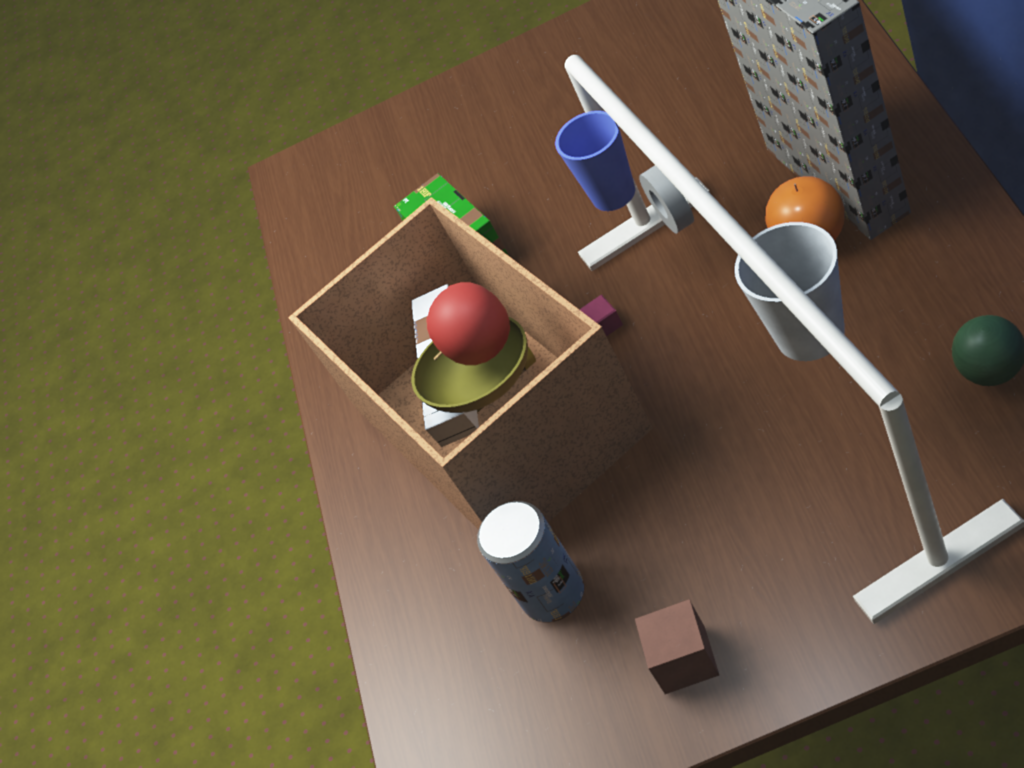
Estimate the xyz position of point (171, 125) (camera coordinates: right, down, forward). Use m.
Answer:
(-0.736, -0.559, 3.328)

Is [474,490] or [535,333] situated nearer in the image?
[474,490]

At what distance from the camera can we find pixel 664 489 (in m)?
1.524

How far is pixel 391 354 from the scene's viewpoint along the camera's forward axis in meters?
1.720

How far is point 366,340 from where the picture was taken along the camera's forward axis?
1688 mm

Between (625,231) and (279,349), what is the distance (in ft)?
3.874

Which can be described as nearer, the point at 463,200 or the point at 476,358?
the point at 476,358

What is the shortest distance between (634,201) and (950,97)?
685 millimetres

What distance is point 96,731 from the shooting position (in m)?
2.407

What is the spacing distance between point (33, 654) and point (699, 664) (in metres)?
1.543

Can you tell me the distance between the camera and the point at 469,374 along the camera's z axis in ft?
5.129

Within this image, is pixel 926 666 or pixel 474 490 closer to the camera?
pixel 926 666

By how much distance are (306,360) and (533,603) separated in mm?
512

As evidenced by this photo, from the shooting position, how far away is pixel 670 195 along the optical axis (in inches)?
56.91

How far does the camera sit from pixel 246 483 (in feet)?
8.561

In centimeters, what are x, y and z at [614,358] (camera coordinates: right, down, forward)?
(9.9, -2.5, 148.4)

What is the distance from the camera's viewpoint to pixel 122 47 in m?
3.592
